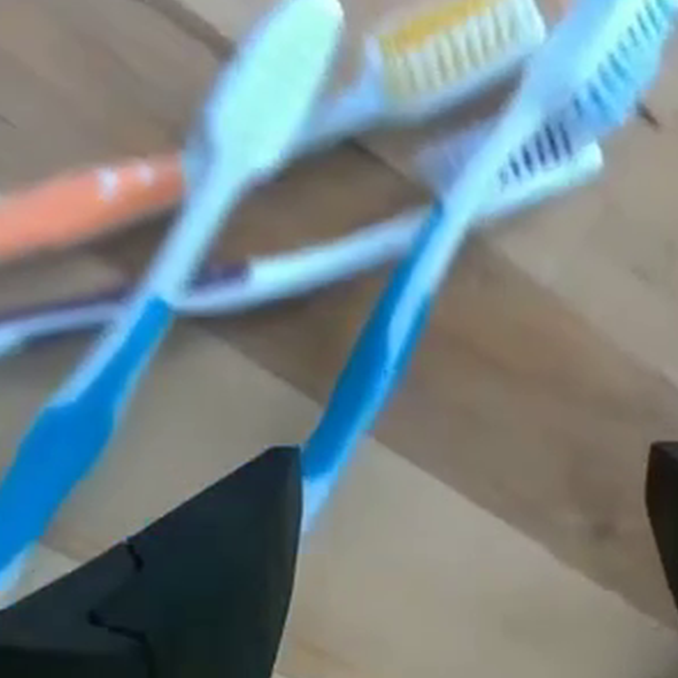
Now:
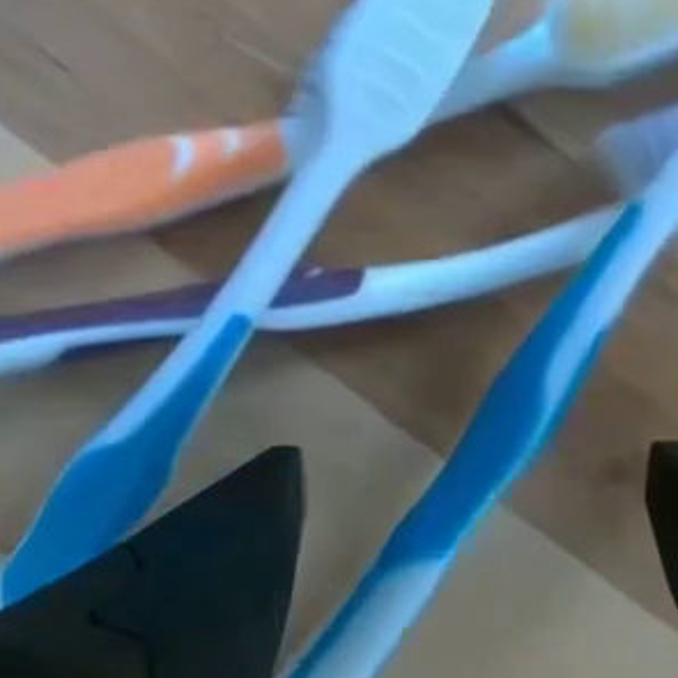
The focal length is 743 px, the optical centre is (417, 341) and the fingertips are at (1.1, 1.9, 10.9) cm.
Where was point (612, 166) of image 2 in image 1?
[427, 178]
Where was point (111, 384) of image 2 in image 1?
[61, 362]
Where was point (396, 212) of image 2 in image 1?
[271, 219]
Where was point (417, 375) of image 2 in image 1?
[298, 344]
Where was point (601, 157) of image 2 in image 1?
[419, 171]
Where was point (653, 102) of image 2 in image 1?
[451, 130]
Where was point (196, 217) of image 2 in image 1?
[119, 230]
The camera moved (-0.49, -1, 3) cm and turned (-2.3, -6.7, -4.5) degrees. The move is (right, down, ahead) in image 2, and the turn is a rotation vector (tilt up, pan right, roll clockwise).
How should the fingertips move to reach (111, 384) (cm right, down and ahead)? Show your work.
Same point in image 1: (61, 362)
Lens distortion: small
With the camera's turn undone = (61, 362) rotated by (2.3, 6.7, 4.5) degrees = (163, 308)
Shift in y = 308 - 384 = -76 px
Pixels from centre = 308 - 341 = -33 px
Depth = (focal length * move down - pixels from centre * move ahead) / shift = (743 * (-1) - (-33) * 3) / (-76) = (-743 - (-99)) / (-76) = -644 / (-76) = 8.5 cm
Right of the camera = (x - centre x) * depth / focal length = (111 - 417) * 8.5 / 743 = -3.5 cm
Down from the camera = (y - centre y) * depth / focal length = (384 - 341) * 8.5 / 743 = 0.5 cm
Offset = (right, down, depth) - fingertips = (-3.5, 0.5, 8.5) - (1.1, 1.9, 10.9) = (-4.6, -1.4, -2.4) cm
If I closed now, would that point be between the fingertips? no
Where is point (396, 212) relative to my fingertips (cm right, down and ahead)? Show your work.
Same point in image 1: (271, 219)
Lens distortion: small
With the camera's turn undone = (271, 219) rotated by (2.3, 6.7, 4.5) degrees = (370, 183)
Shift in y = 183 - 212 = -29 px
Pixels from centre = 183 - 341 = -158 px
Depth = (focal length * move down - pixels from centre * move ahead) / shift = (743 * (-1) - (-158) * 3) / (-29) = (-743 - (-474)) / (-29) = -269 / (-29) = 9.3 cm
Right of the camera = (x - centre x) * depth / focal length = (396 - 417) * 9.3 / 743 = -0.3 cm
Down from the camera = (y - centre y) * depth / focal length = (212 - 341) * 9.3 / 743 = -1.6 cm
Offset = (right, down, depth) - fingertips = (-0.3, -1.6, 9.3) - (1.1, 1.9, 10.9) = (-1.4, -3.5, -1.6) cm
If I closed now, would that point be between the fingertips? no
